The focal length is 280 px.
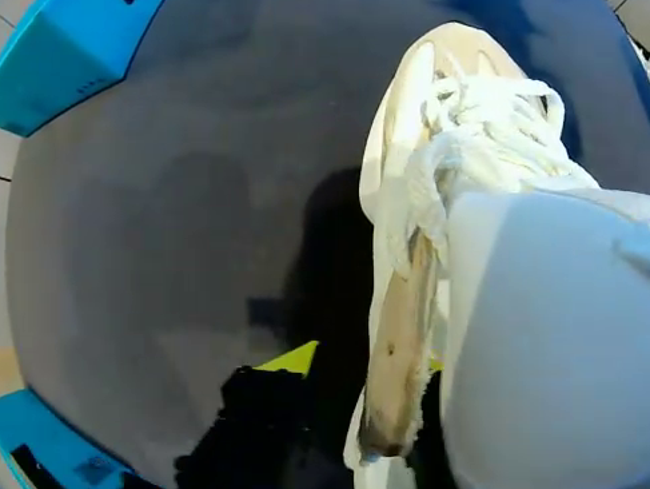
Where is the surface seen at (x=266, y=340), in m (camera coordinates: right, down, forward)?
(-0.037, 0.059, 0.166)

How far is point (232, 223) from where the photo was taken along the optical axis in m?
0.172

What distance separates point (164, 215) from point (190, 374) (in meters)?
0.114

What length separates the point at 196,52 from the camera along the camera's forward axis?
7.29 inches

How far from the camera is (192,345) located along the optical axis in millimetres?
172

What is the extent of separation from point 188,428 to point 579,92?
1.437ft

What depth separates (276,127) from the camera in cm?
17.2

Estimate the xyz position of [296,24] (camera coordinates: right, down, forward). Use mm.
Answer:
(-28, -175, 176)

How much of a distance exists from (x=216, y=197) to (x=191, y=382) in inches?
5.24

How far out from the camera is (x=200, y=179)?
0.176 metres

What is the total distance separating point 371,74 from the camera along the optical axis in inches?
6.55

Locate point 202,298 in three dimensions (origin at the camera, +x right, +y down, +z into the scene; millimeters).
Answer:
(-82, 36, 172)

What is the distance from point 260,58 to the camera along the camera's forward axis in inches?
6.96

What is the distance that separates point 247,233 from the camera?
0.170 meters

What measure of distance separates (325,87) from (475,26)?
0.148m

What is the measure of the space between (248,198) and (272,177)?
20mm

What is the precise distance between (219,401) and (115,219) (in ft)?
0.533

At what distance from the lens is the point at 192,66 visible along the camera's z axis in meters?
0.184
